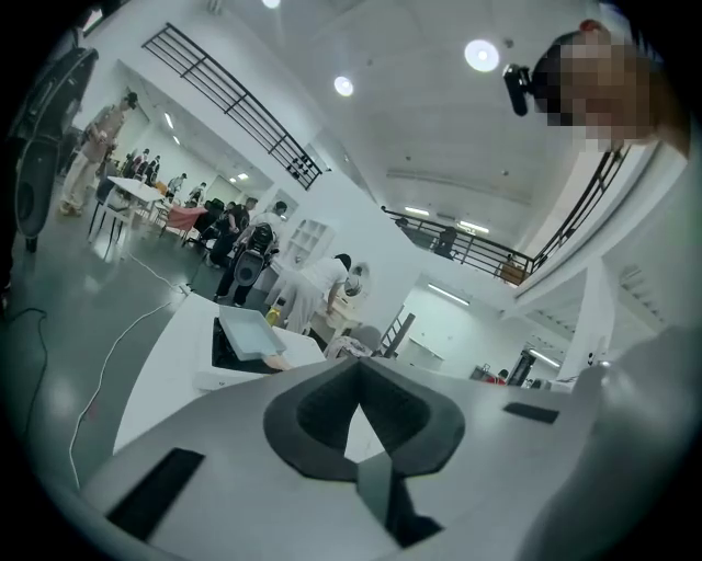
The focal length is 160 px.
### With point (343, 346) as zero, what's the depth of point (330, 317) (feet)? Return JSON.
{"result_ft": 1.1}

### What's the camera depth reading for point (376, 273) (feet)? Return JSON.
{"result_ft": 8.6}

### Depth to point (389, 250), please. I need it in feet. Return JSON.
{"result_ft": 8.8}

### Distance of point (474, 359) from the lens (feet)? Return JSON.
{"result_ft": 11.6}

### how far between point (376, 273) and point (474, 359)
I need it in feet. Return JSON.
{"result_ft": 12.0}

